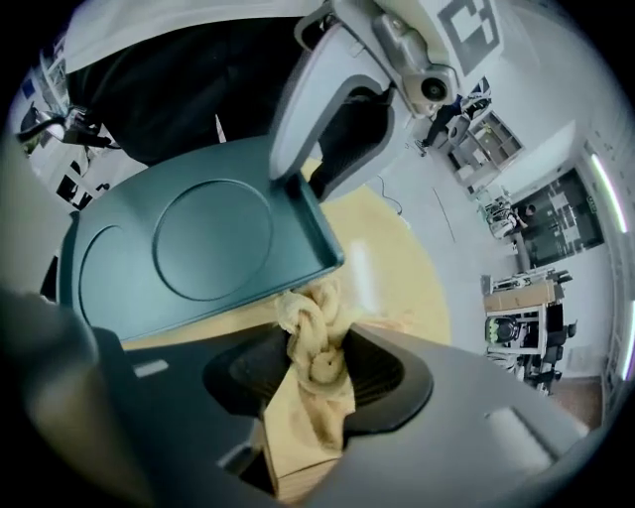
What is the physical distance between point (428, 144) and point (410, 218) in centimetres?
164.8

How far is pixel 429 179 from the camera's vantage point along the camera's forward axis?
5.753ft

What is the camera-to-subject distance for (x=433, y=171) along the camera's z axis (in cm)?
186.6

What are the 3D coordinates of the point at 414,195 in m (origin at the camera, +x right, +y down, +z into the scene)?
(1.099, -0.628, 1.529)

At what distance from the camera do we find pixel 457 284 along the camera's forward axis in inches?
58.83

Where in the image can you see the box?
(189,248)

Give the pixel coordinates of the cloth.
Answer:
(315,336)

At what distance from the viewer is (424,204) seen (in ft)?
5.11

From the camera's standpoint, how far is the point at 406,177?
1572 millimetres

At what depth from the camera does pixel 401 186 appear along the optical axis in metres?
1.50

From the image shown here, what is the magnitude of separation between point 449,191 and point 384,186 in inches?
62.92

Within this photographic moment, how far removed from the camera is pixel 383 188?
1.40m

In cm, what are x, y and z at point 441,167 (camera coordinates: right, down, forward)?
(215.0, -147.0, 202.9)

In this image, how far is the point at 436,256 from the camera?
1436mm
